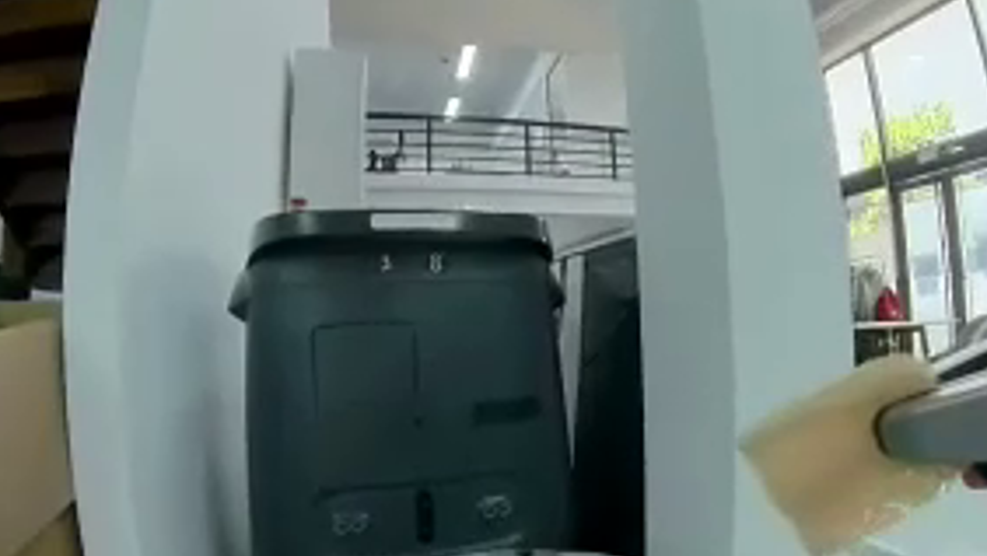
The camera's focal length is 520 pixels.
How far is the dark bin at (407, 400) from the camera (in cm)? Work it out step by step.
Real size ~ 51.3 cm
Edge pixels: (251, 410), (561, 386)
Size in the image = sqrt((561 - 251)**2 + (410 - 386)**2) = 311 px
Depth = focal length * real size / size in the image = 520 * 51.3 / 311 = 85.8 cm
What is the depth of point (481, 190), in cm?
637.4
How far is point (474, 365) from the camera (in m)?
0.843
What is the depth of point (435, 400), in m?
0.816
